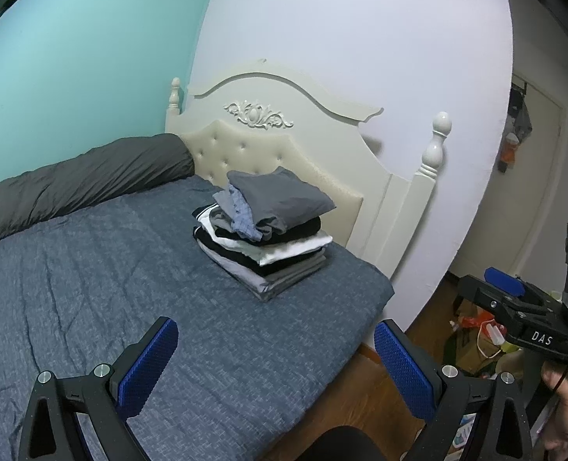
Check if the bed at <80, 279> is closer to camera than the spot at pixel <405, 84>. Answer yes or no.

Yes.

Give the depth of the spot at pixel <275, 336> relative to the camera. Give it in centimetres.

Close to 50.0 centimetres.

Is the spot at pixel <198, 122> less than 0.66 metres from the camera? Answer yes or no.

No.

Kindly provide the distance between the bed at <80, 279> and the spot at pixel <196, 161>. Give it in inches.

About 33.8 inches.

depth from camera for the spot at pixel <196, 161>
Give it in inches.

I'd say 46.5 inches.

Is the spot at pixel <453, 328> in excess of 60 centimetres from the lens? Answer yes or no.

Yes.

